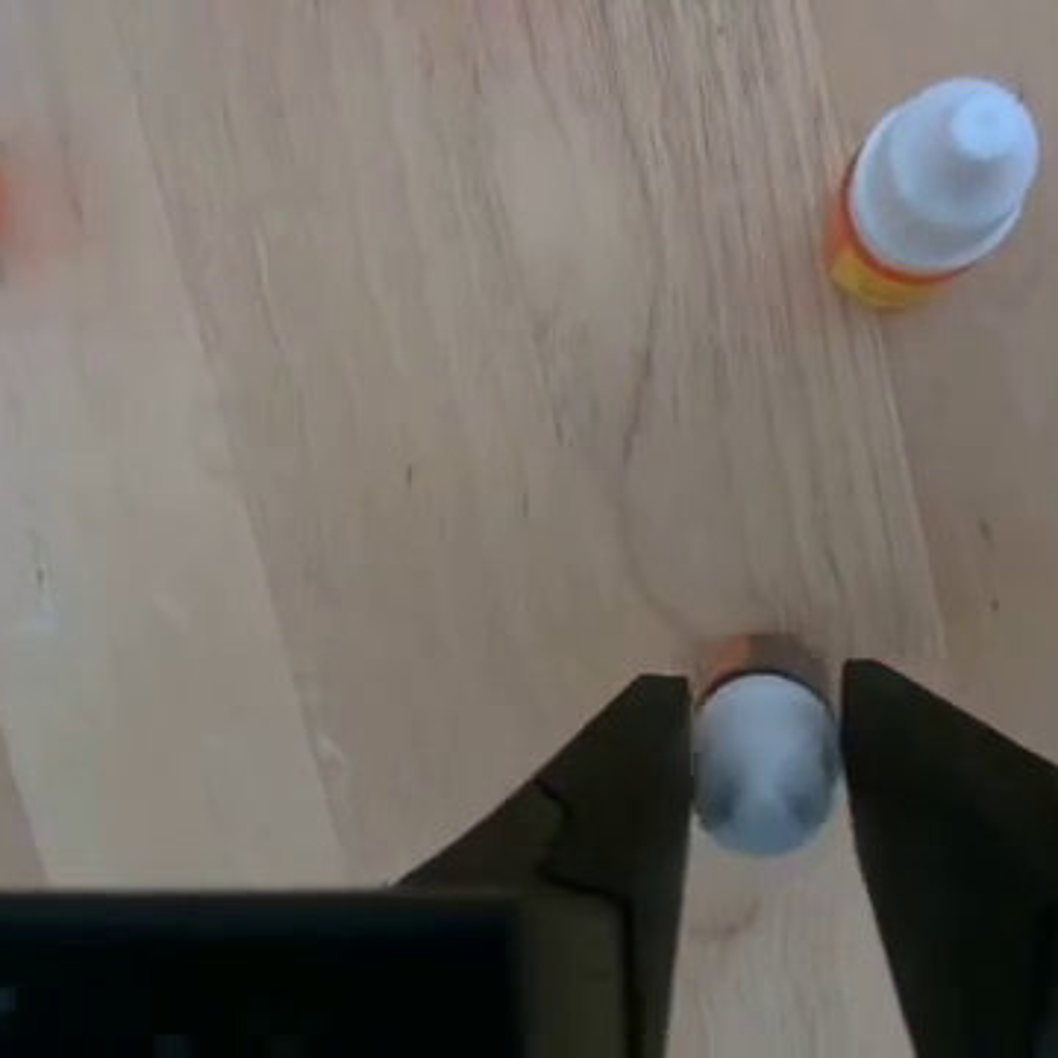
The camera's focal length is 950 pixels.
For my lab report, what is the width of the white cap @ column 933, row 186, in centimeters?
1.8 centimeters.
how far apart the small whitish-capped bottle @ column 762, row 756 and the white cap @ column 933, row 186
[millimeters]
60 millimeters.
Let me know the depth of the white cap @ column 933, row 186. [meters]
0.093 meters.
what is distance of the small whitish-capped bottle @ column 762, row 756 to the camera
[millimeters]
99 millimeters.
